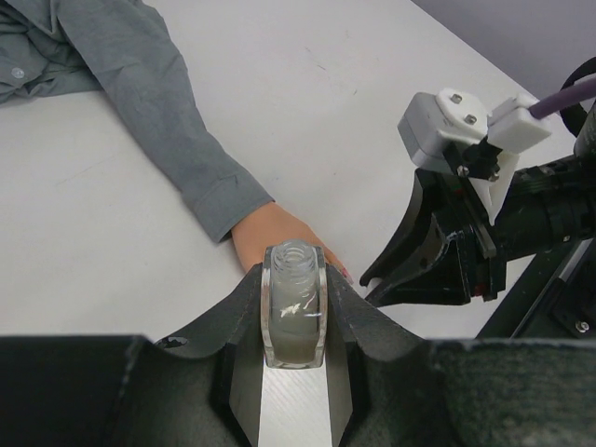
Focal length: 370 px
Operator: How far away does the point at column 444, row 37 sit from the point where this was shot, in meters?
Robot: 0.660 meters
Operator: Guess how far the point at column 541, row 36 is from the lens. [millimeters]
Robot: 621 millimeters
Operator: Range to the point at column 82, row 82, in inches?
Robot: 18.0 inches
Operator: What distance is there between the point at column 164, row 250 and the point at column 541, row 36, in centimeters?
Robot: 70.1 centimeters
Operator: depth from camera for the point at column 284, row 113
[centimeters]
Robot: 51.1 centimeters
